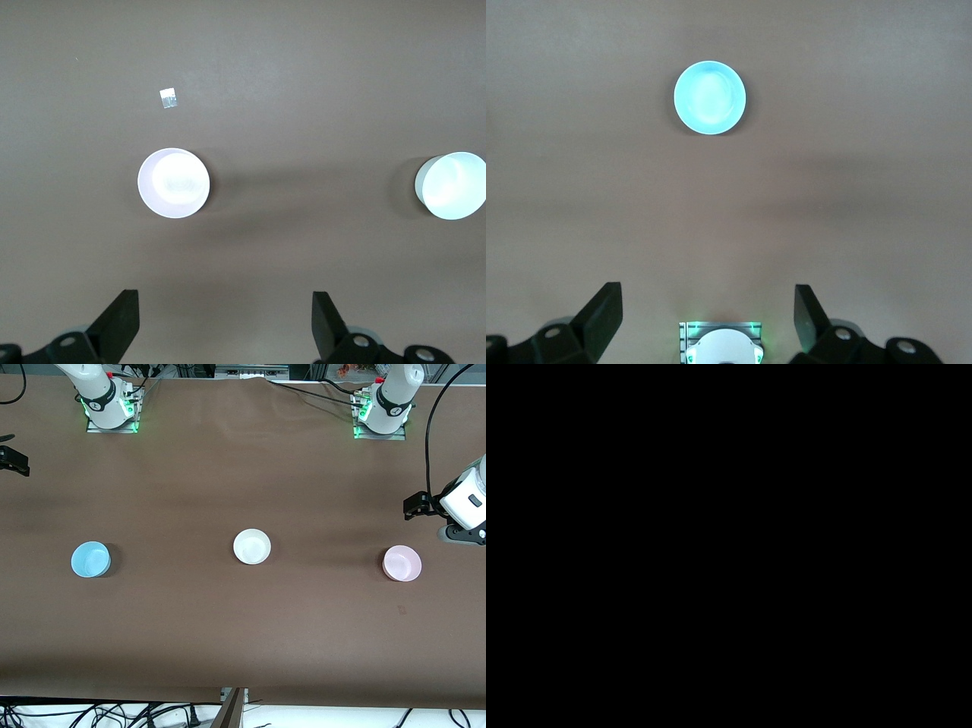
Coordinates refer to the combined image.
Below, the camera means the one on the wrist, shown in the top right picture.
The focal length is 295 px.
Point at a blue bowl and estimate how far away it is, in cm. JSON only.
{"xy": [710, 98], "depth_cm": 53.3}
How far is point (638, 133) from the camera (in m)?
0.548
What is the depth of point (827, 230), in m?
0.630
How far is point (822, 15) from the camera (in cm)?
49.6
